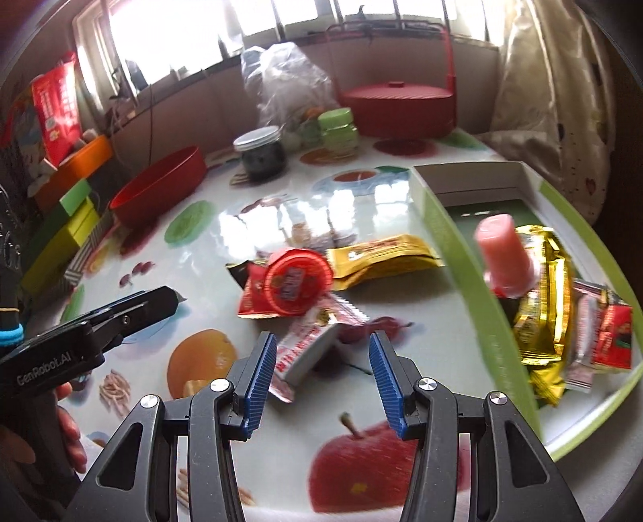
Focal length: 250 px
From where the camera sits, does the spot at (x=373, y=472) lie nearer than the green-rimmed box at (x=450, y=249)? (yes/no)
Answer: Yes.
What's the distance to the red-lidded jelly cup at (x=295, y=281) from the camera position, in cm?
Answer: 15
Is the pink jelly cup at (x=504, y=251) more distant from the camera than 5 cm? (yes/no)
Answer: Yes.
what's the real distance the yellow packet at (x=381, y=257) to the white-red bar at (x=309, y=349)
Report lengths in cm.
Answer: 8
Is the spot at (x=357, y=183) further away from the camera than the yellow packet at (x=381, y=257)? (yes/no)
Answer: Yes.
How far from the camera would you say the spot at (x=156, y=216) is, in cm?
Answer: 34
